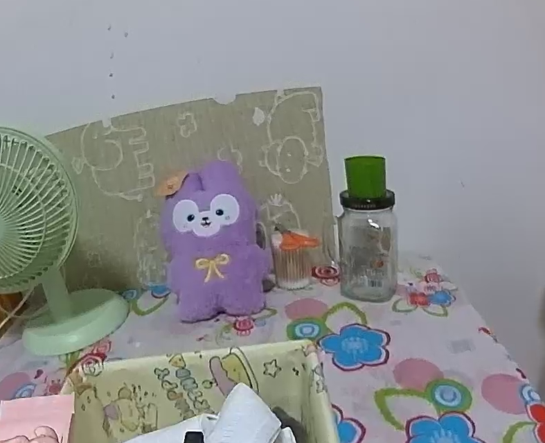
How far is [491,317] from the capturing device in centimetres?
73.9

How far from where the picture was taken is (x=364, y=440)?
1.063ft

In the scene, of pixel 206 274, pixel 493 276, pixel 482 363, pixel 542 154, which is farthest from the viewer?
pixel 493 276

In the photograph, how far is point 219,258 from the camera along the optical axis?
0.546 m

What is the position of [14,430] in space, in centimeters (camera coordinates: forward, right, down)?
(13.2, -10.3, 7.9)

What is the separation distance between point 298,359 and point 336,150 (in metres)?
0.407

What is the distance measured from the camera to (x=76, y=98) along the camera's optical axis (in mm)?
595

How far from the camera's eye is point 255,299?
0.556 meters

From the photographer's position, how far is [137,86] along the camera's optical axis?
60.1cm

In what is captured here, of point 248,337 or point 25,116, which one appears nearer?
point 248,337

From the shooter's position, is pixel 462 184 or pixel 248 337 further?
pixel 462 184

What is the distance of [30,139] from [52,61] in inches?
9.38

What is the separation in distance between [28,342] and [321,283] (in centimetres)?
44.0

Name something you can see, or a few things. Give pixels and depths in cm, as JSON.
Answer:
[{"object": "folded white cloth", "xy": [237, 438], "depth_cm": 10.2}, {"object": "basket", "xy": [185, 396], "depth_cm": 31.0}]

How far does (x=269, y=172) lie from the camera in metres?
0.652

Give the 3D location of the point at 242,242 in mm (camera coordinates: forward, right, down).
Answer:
(563, -39, 27)

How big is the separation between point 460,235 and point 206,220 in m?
0.431

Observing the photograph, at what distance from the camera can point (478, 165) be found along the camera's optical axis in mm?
660
